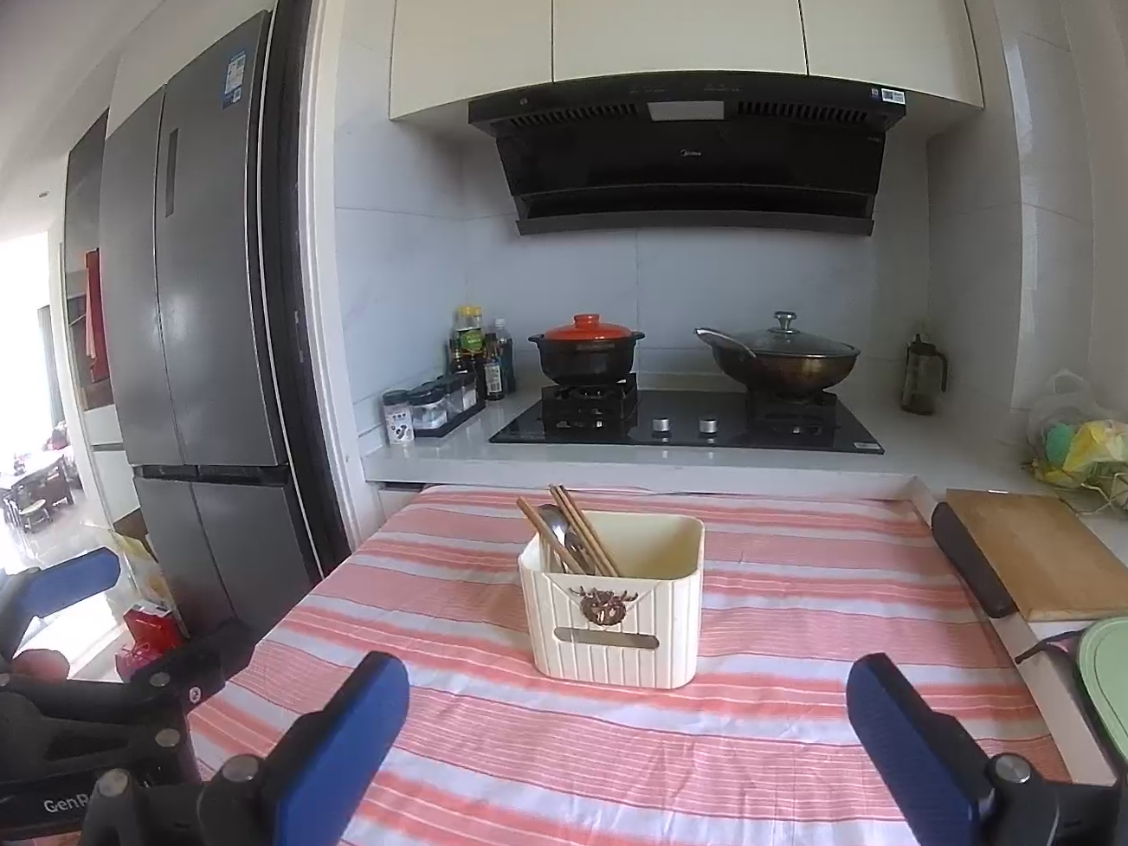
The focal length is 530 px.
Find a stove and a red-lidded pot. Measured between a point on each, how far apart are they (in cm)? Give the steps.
Stove: at (579, 416), depth ≈ 111.7 cm
Red-lidded pot: at (583, 352), depth ≈ 107.9 cm
Gap in the image plane ≈ 12.9 cm
Depth gap = 111.7 - 107.9 = 3.8 cm
Total distance = √(gap in the image plane² + depth gap²) = √(12.9² + 3.8²) = 13.4 cm
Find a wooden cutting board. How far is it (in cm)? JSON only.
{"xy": [1055, 568], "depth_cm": 47.7}
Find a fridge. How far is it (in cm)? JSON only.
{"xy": [194, 388], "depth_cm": 93.8}
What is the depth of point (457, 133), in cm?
109.2
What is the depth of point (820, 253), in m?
1.212
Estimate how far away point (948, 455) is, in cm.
89.1
